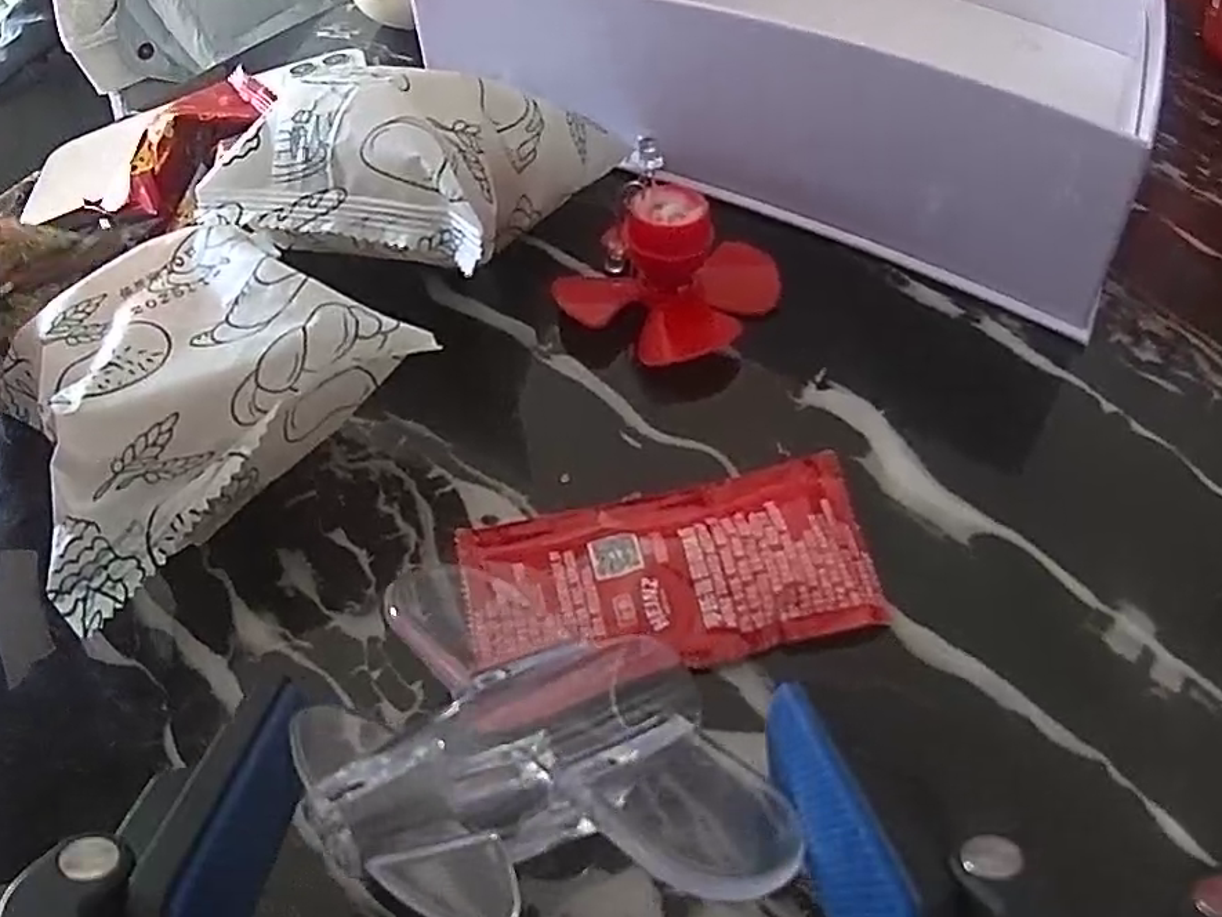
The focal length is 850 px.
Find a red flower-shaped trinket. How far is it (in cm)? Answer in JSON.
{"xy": [670, 283], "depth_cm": 19.6}
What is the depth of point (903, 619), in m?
0.148
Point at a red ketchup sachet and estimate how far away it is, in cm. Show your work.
Position in the image: (684, 573)
Edges: (467, 626), (863, 537)
Size in the image = √((863 − 467)² + (626 − 537)²) = 406 px
Actual size ≈ 7.8 cm
Depth = focal length × actual size ÷ size in the image = 850 × 7.8 ÷ 406 = 16.3 cm
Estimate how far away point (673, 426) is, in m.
0.184
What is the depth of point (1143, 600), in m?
0.141
